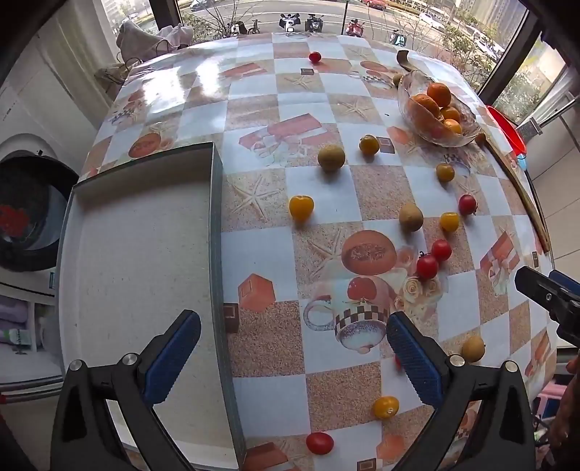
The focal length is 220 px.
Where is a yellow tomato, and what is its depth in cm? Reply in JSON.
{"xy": [301, 207], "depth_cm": 18.5}
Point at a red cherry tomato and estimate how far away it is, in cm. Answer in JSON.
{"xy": [439, 249], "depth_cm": 17.7}
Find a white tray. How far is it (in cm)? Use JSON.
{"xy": [136, 252], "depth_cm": 18.3}
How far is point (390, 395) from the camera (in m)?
0.155
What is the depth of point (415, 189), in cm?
21.0
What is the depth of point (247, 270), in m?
0.185
